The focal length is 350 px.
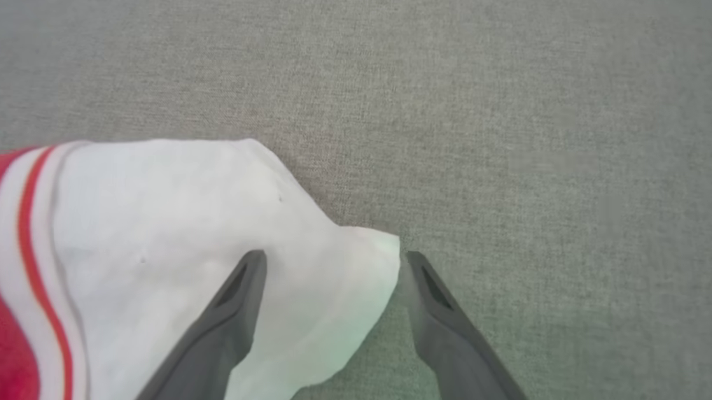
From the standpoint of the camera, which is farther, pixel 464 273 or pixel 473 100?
pixel 473 100

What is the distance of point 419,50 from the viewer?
181mm

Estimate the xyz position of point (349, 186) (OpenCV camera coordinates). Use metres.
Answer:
(-0.003, -0.006, 0.149)

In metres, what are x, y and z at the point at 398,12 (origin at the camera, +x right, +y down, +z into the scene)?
(0.023, -0.105, 0.195)

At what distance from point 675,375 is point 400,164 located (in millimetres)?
126

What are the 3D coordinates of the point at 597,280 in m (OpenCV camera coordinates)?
(0.092, 0.031, 0.138)

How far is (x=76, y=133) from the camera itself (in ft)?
0.517

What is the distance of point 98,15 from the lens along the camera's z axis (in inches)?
7.69

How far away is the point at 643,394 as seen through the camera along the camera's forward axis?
12.4 cm

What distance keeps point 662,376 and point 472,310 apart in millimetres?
69

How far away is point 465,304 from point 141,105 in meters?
0.174

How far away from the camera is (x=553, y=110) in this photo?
169mm

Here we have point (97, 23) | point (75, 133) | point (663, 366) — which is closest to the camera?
point (663, 366)

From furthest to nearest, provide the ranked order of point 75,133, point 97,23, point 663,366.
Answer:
point 97,23, point 75,133, point 663,366

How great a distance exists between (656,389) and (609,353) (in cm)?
1.9

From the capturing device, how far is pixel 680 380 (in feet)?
0.415

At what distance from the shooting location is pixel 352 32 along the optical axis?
0.187 m

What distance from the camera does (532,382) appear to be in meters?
0.125

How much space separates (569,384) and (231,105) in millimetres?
179

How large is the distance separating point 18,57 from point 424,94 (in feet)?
0.759

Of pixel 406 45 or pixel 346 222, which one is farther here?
pixel 406 45

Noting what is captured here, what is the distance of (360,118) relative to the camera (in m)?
0.163

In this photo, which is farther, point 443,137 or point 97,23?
point 97,23
